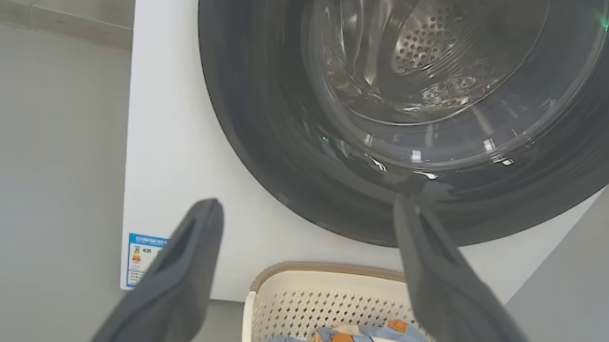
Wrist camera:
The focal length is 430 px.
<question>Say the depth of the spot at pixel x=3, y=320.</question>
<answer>Approx. 54.4 cm</answer>
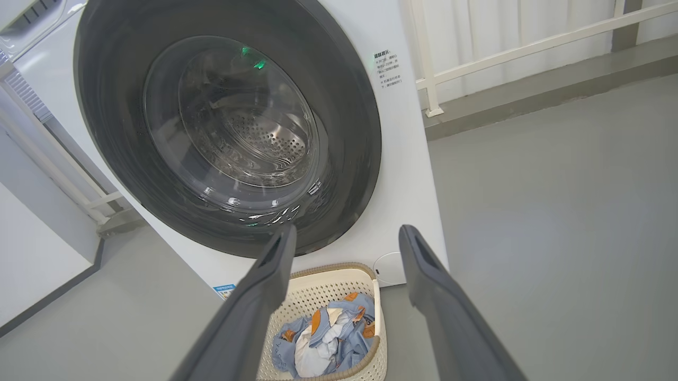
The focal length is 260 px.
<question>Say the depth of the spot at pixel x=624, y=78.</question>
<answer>Approx. 94.6 cm</answer>
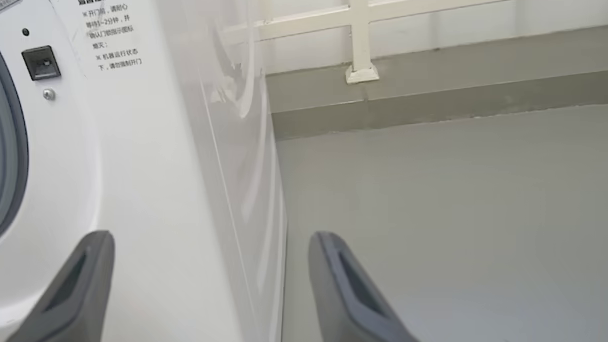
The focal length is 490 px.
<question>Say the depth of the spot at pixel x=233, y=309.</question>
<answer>Approx. 40.1 cm</answer>
